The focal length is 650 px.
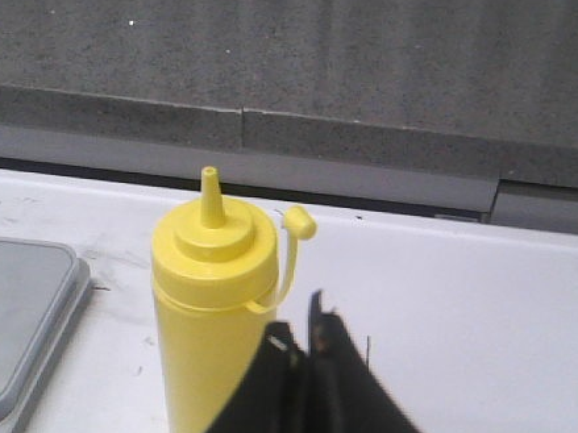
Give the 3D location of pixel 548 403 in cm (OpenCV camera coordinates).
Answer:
(17.3, 12.5, 44.1)

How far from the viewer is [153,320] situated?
0.480 metres

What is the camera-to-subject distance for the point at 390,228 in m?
0.573

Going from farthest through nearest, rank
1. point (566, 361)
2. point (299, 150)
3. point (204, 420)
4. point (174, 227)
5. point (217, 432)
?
point (299, 150)
point (566, 361)
point (204, 420)
point (174, 227)
point (217, 432)

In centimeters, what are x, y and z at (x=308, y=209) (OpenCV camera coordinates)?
(1.8, -0.6, 58.7)

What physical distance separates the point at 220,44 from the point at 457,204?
277mm

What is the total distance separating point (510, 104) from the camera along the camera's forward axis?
1.853 ft

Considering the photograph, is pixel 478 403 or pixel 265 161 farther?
pixel 265 161

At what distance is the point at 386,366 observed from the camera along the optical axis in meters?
0.458

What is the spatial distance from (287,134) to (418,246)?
0.147 m

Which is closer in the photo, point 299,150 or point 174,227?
point 174,227

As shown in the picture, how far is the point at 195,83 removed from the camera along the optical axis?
57.0 cm

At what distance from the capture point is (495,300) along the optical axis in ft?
1.677

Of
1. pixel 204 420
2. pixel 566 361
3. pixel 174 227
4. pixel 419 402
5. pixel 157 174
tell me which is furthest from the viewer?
pixel 157 174

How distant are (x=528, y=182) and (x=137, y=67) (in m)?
0.358

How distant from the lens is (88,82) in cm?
56.2

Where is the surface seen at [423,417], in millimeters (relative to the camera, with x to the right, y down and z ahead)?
(87, 131, 429)

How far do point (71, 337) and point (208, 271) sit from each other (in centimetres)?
21.8

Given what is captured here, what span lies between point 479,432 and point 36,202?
41.0cm

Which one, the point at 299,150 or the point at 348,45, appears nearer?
the point at 299,150

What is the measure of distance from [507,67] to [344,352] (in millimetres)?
587

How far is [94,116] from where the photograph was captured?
55.8cm

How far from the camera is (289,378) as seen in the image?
92 mm
